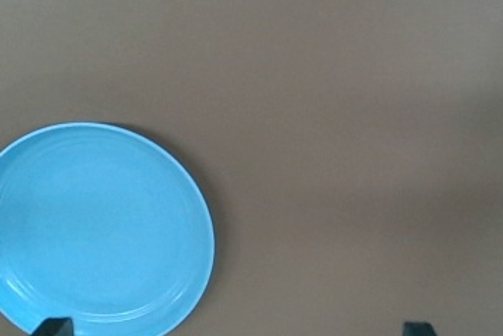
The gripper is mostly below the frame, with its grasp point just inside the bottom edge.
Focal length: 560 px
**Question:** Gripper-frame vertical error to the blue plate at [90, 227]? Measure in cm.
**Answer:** down 5.5 cm

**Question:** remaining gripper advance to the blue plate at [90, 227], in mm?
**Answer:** 300 mm

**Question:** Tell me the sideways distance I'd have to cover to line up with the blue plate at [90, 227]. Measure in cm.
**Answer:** left 14.6 cm

